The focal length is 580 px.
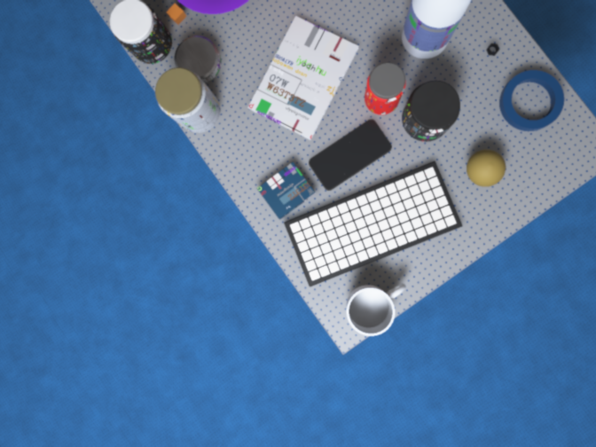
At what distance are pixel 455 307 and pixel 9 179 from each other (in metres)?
1.463

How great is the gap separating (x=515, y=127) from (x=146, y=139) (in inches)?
45.96

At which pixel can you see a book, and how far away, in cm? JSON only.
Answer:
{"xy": [303, 77], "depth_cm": 110.2}

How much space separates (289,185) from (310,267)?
15.6 cm

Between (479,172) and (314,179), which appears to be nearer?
(479,172)

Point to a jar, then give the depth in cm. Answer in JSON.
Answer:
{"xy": [431, 111], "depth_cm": 98.7}

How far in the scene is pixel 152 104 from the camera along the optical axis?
1.845 meters

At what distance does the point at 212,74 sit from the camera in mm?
1099

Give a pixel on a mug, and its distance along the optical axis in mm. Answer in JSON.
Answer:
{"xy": [372, 309], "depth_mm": 1083}

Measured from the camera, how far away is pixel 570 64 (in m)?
1.764

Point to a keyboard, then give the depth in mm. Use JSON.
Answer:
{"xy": [372, 223], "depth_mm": 1079}

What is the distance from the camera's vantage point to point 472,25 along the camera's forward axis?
43.16 inches

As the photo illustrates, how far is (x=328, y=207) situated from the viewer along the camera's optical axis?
3.564ft

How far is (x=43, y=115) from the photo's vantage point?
73.53 inches

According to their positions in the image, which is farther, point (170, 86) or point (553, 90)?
point (553, 90)

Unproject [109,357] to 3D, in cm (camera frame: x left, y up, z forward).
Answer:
(59.3, -42.3, 182.1)

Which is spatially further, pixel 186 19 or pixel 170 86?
pixel 186 19

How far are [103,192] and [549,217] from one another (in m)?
1.371

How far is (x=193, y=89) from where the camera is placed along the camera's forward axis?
0.969m

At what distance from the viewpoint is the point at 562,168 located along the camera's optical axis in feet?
3.526

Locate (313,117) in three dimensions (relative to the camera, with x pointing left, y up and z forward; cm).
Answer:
(-2.9, 19.9, 109.7)
